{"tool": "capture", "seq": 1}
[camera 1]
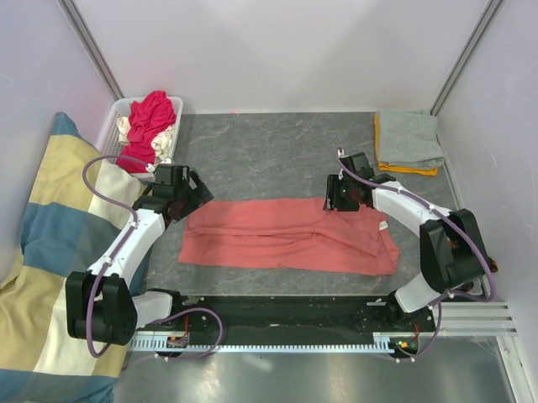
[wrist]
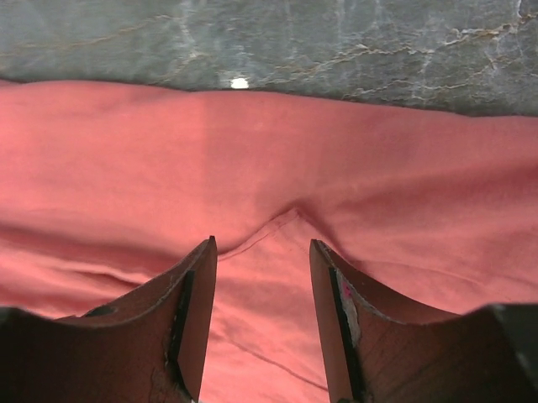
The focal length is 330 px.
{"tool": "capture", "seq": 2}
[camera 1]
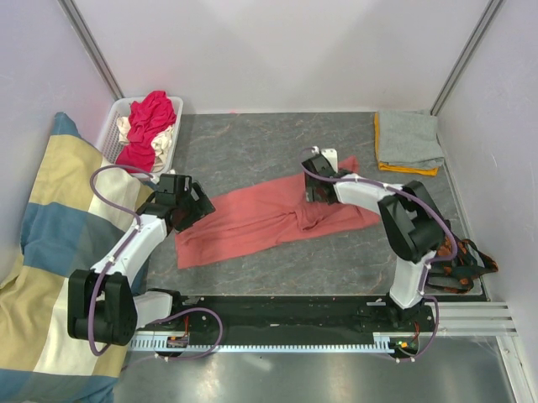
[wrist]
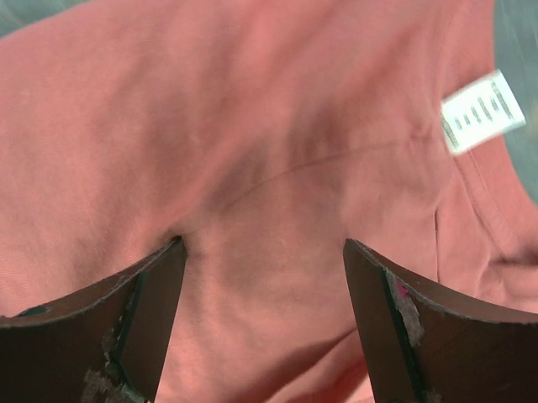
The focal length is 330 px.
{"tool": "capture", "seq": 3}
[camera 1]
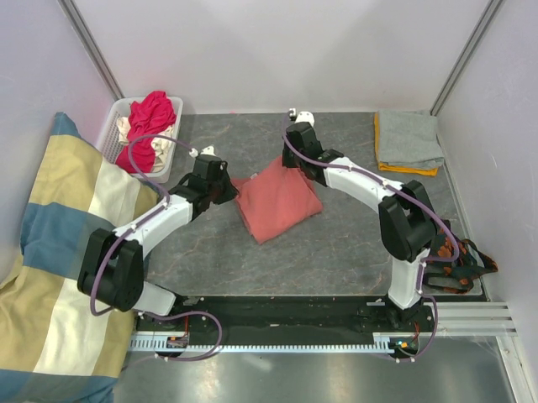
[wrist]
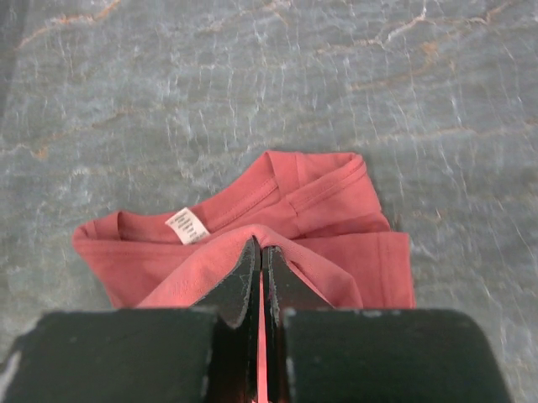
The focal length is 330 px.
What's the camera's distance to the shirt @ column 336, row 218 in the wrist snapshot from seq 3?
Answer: 0.261 metres.
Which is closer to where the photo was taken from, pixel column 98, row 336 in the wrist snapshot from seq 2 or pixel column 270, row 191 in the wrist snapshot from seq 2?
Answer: Pixel column 98, row 336 in the wrist snapshot from seq 2.
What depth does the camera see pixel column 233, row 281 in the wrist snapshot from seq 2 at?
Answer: 0.160 metres.
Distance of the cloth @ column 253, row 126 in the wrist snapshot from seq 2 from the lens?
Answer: 0.147 metres.
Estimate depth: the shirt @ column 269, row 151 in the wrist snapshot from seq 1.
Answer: 0.171 metres.
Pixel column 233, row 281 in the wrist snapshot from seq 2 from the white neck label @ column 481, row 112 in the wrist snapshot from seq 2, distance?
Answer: 0.150 metres.
